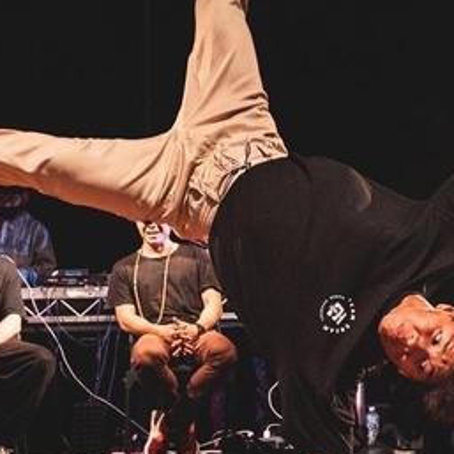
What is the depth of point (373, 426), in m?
5.672
